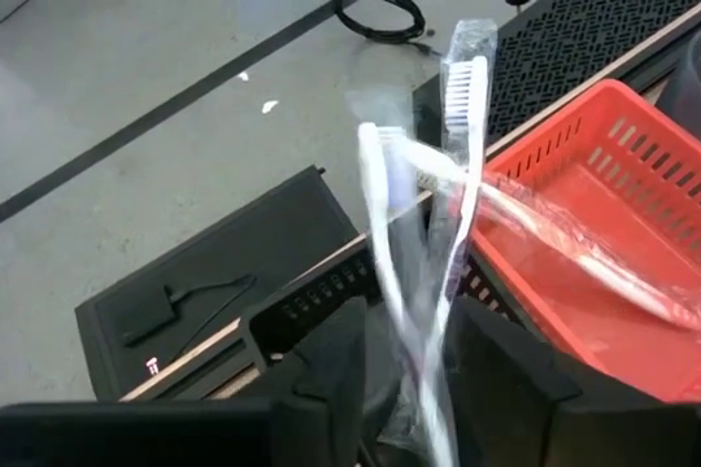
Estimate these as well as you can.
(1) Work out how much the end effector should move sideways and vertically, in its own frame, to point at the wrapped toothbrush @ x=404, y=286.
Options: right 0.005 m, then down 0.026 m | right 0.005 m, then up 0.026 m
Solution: right 0.005 m, then down 0.026 m
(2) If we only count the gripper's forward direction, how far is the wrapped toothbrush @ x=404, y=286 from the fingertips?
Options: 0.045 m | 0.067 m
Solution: 0.067 m
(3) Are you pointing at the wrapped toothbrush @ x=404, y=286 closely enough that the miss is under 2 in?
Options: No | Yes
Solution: Yes
